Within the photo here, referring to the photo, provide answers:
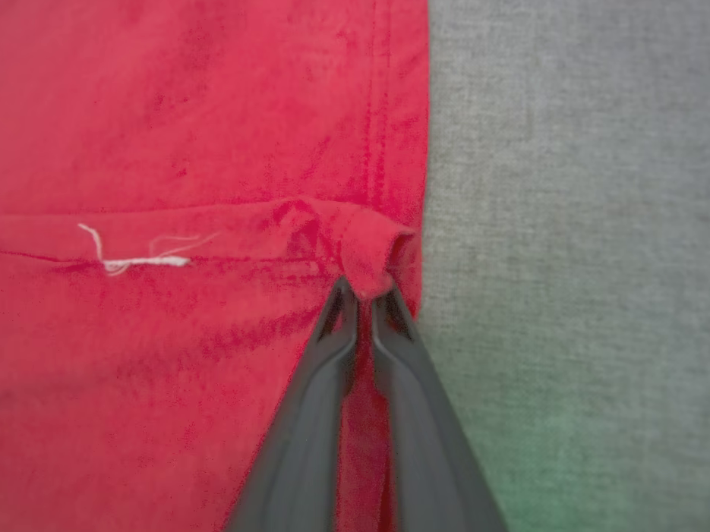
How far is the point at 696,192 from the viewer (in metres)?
0.096

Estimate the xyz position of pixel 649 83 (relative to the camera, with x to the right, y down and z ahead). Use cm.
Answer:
(8.7, -5.4, 10.6)

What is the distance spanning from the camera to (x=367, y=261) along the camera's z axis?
0.091 m

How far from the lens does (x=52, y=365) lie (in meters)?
0.108

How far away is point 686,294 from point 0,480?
0.639ft

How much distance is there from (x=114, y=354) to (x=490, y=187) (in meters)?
0.116

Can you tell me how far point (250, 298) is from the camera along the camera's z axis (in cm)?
10.4

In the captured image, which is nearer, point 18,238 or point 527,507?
point 527,507

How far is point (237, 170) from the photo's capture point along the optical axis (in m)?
0.114

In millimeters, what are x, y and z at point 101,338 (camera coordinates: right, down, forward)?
(-74, 21, 108)

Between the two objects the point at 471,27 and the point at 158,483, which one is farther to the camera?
the point at 471,27

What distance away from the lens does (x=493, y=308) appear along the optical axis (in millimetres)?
95

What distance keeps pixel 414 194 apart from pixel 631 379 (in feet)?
0.232

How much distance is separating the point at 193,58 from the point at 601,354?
0.153 meters

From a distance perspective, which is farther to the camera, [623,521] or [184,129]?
[184,129]

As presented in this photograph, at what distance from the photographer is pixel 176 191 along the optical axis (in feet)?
0.380

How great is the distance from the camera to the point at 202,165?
0.384 feet

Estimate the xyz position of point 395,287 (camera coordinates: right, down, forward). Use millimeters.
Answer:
(10, 5, 90)

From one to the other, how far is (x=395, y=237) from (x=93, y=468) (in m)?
0.104

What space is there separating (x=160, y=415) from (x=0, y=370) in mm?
56

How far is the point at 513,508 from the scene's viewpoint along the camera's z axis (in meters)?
0.085
